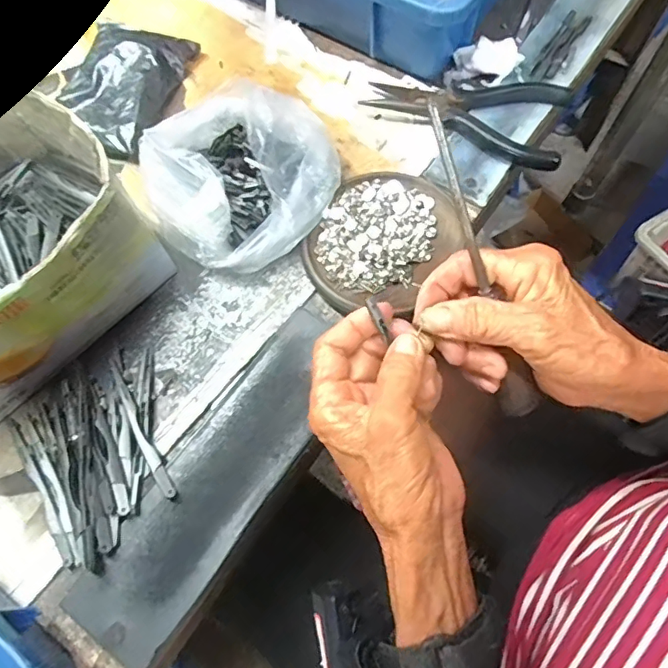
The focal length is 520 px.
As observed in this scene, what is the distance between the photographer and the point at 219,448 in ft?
1.011

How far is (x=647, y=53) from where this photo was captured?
95.4cm

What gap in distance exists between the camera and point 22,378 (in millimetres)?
318

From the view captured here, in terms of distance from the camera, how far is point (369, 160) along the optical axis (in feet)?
1.333

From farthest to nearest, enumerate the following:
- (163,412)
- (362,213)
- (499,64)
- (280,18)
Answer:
(280,18), (499,64), (362,213), (163,412)

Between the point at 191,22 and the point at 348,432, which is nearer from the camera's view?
the point at 348,432

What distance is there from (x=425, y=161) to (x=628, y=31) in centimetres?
82.5

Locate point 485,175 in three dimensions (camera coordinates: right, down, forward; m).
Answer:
(0.112, -0.118, 0.388)

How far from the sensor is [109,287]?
1.055 feet

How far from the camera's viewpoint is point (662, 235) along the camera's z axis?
0.793 metres

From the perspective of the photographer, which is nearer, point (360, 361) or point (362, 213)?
point (360, 361)

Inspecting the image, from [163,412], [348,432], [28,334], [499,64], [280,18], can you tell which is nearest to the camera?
[348,432]

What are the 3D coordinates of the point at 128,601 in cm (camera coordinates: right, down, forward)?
(-10.9, 14.2, 27.8)

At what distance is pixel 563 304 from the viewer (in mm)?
255

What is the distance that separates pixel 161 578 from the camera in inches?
11.04

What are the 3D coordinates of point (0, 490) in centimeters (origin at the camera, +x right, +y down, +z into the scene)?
(-20.1, 9.5, 31.6)

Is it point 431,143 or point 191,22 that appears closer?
point 431,143

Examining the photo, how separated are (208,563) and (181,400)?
10.1 cm

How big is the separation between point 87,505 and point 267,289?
17.1cm

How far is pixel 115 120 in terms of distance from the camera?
16.14 inches

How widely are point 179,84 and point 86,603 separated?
15.32 inches

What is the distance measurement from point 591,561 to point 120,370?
31.8 centimetres

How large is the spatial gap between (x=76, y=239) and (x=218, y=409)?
0.124 metres
